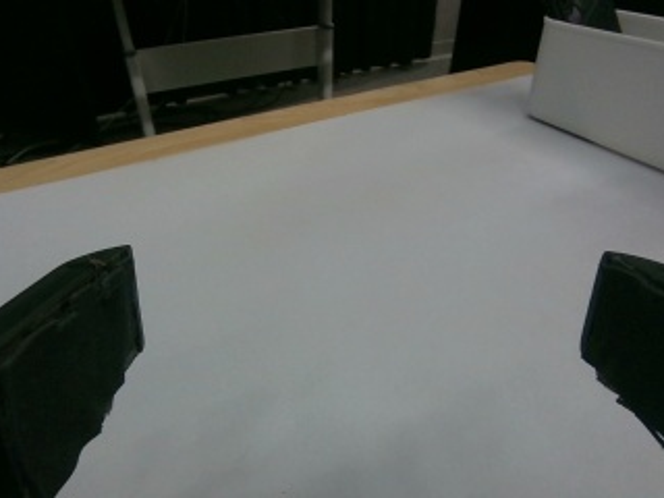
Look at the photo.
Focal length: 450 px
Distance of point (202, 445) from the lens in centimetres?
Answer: 19.1 cm
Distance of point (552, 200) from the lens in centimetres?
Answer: 35.2 cm
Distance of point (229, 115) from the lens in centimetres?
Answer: 206.3 cm
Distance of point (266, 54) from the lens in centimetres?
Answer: 176.5 cm
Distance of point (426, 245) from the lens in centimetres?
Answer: 30.4 cm
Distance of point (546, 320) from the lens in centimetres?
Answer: 25.2 cm
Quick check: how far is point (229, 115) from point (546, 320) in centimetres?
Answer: 201.6 cm
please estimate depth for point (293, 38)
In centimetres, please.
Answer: 177.7 cm
